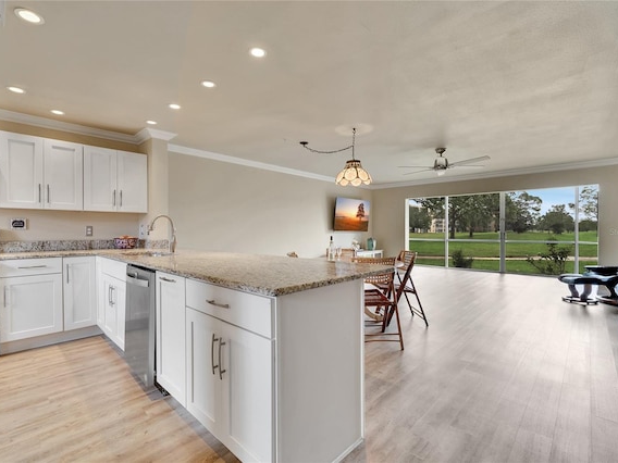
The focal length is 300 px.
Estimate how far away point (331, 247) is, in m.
3.534
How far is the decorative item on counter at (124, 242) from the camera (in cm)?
390.0
